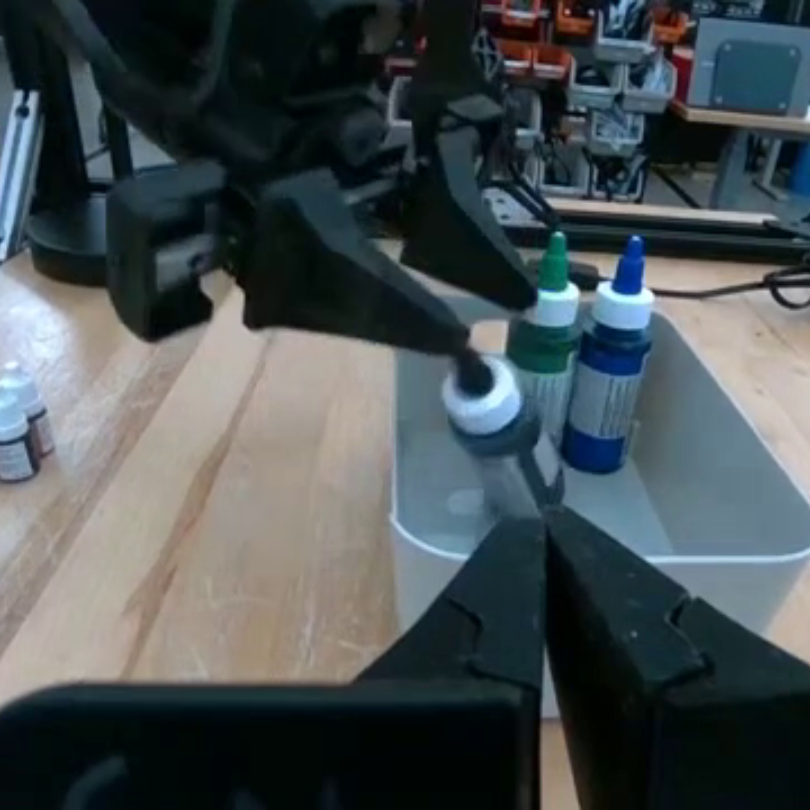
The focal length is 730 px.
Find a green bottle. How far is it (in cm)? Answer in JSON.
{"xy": [543, 336], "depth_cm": 32.9}
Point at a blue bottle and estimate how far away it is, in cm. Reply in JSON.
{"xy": [617, 336], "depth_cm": 33.4}
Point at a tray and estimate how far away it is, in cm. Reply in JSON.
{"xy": [703, 505], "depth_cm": 30.6}
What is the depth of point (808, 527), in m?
0.230
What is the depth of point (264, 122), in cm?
24.6
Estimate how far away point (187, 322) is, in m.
0.255
